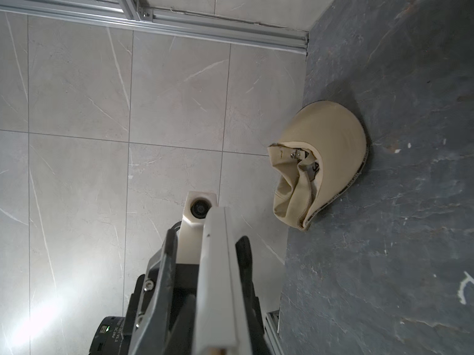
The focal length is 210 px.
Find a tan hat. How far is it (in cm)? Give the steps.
Location: (319, 153)
Endpoints: (273, 200), (355, 117)
Span in the image = √((355 − 273)² + (200 − 117)²) = 117 px
Actual span ≈ 20.9 cm
Distance from the camera = focal length × actual span / span in the image = 210 × 20.9 / 117 = 37.5 cm
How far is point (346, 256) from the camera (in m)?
0.31
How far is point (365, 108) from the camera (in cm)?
29.4
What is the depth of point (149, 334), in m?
0.11
